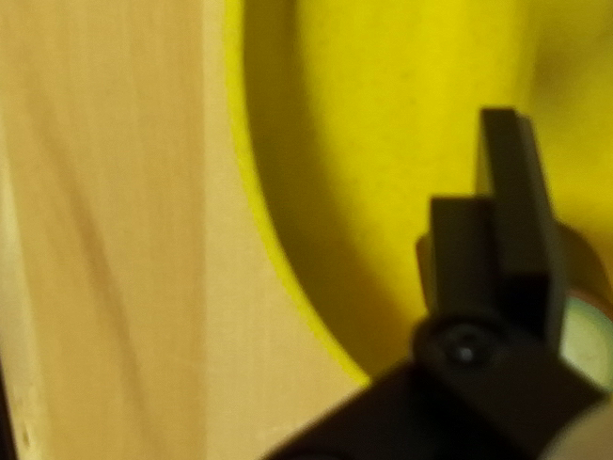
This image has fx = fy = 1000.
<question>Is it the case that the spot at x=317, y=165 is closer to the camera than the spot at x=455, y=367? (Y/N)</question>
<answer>N</answer>
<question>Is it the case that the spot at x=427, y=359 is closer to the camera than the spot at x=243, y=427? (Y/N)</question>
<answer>Y</answer>
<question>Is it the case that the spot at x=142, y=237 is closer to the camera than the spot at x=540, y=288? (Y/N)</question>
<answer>N</answer>
